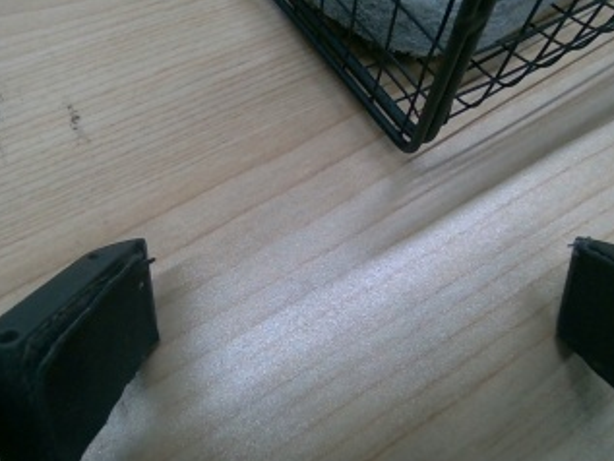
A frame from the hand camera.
i need the depth for the point at (595,281)
Use centimeters.
I'd estimate 7.6 cm.
i need the depth for the point at (277,37)
Use centimeters.
Around 13.6 cm.
The point at (336,169) or the point at (140,316), which one's closer?
The point at (140,316) is in front.
what is distance of the point at (564,37) to the camera
Use centimeters.
The camera is 13.2 cm from the point at (564,37).
Tell me the distance from the viewpoint to the point at (413,359). Use centimeters.
That's 9.6 cm.
Estimate depth: the point at (177,262). Use centimeters.
It's about 10.6 cm away.
